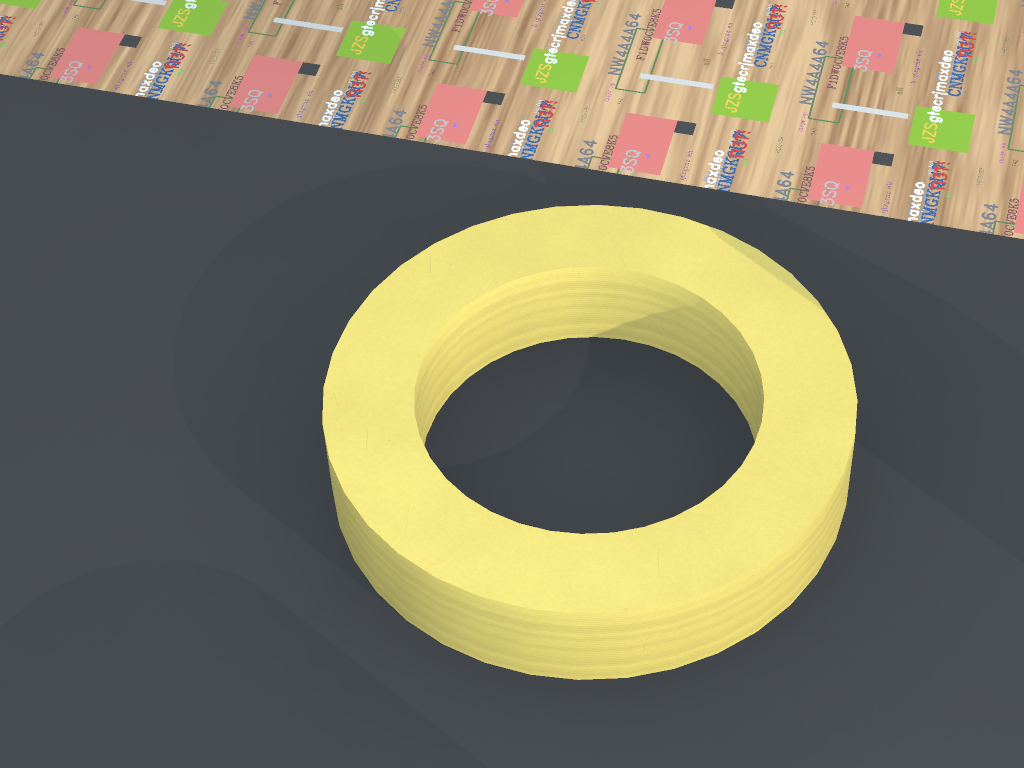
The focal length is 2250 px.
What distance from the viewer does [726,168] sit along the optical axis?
1.689 meters

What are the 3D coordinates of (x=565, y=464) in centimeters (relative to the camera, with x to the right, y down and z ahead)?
(1.2, 1.8, 50.7)

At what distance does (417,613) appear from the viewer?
0.475 metres

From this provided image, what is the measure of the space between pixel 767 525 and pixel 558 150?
4.138 feet

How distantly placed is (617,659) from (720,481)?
58mm

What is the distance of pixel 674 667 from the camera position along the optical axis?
47.0cm

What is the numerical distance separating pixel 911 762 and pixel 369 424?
13.4cm

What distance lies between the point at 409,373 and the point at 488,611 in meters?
0.063

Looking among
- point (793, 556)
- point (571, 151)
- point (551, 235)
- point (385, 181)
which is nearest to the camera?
point (793, 556)

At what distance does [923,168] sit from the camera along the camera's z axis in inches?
66.20

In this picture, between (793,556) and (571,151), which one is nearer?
(793,556)

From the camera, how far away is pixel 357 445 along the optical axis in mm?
481

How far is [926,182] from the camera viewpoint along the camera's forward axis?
167.2 centimetres

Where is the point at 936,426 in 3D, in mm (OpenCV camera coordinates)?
(96, 10, 510)

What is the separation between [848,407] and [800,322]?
0.086 feet

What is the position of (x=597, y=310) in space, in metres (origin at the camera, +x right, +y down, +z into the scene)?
(0.020, -0.017, 0.524)

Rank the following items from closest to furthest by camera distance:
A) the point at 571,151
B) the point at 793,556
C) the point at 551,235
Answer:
the point at 793,556 < the point at 551,235 < the point at 571,151

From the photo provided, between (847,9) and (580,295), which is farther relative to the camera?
(847,9)

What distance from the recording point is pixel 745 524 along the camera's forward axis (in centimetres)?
46.4

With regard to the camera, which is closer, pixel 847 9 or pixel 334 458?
pixel 334 458

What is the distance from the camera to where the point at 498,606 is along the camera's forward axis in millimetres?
455

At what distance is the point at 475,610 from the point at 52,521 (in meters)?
0.105

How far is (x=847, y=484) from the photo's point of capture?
0.487 metres
